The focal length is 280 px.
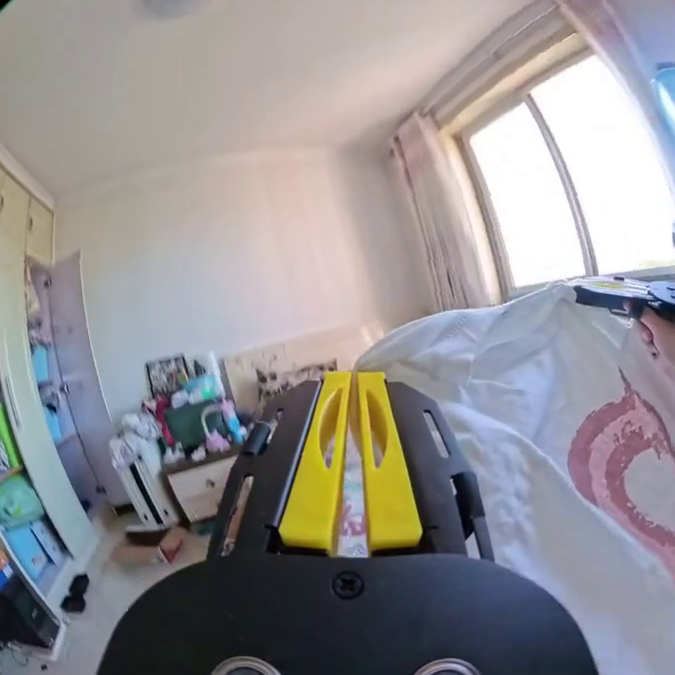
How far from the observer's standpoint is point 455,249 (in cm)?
202.3

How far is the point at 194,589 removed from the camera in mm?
38

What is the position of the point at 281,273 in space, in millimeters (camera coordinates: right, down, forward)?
(-456, -521, 2223)

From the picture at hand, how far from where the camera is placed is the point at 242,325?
2095mm

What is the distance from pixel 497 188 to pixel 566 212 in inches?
24.79

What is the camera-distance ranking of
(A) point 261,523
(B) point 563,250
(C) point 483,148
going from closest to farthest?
1. (A) point 261,523
2. (B) point 563,250
3. (C) point 483,148

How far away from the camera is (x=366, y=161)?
2557mm

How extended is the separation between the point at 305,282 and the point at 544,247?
185.8 centimetres

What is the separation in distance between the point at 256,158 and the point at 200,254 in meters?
1.01

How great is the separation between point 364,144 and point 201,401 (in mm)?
2740

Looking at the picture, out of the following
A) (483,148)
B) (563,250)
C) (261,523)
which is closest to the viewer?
(261,523)

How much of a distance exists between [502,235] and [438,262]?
573 millimetres

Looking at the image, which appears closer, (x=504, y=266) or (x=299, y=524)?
(x=299, y=524)

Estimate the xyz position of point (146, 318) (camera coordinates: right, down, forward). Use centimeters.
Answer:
(-145.4, -17.5, 186.7)

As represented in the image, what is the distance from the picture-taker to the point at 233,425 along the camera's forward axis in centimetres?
167.2

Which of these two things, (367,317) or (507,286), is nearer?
(507,286)

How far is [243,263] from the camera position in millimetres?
2130

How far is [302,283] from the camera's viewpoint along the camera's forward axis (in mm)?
2272

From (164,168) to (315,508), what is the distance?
283.1cm

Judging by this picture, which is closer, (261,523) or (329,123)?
(261,523)

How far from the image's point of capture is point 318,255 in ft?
7.64

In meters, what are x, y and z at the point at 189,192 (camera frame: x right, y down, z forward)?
(-1.236, -1.222, 2.004)

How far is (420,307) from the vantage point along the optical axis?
2563 mm
